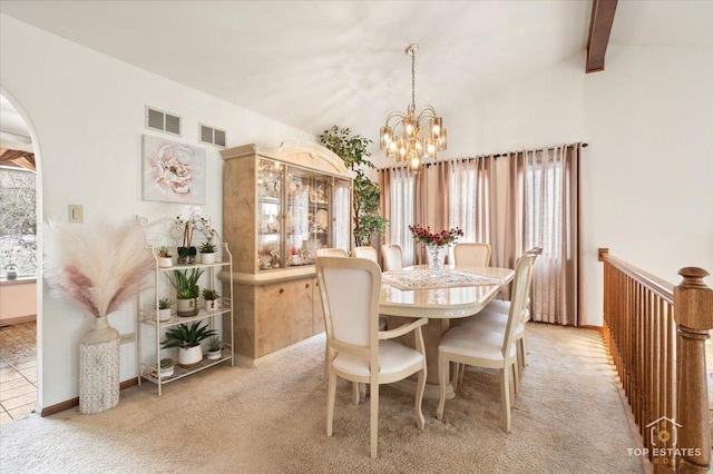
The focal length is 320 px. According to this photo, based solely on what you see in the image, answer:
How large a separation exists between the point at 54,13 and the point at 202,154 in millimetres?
1239

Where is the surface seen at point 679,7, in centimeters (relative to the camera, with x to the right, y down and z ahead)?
(306, -219, 303)

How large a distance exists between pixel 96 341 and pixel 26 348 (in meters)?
2.09

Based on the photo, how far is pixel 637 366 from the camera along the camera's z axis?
1.93 m

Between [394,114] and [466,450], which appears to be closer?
[466,450]

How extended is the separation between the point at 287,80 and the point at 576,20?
304cm

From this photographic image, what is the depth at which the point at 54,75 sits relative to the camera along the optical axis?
83.1 inches

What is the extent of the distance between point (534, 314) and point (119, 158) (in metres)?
4.74

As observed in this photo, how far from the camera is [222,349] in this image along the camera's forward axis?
2955 millimetres

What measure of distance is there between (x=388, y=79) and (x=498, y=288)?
2.69m

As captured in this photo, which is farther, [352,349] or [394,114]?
[394,114]

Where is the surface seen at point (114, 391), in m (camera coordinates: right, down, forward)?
(-1.66, 1.06, 2.19)

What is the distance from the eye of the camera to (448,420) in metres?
1.98

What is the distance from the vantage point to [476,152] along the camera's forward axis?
4562 mm

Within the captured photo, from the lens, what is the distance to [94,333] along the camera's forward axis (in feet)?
7.11

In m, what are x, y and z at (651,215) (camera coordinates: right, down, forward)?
(3.37, -0.25, 3.64)

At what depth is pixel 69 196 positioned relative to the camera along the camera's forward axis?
2168 mm

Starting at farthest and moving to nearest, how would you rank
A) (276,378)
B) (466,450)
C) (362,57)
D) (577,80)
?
1. (577,80)
2. (362,57)
3. (276,378)
4. (466,450)

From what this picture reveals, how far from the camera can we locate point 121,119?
2.42m

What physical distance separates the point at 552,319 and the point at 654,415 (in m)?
2.64

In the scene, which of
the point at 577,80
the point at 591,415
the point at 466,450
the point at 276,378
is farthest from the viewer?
the point at 577,80

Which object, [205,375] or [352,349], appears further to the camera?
[205,375]

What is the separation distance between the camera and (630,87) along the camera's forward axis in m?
3.73
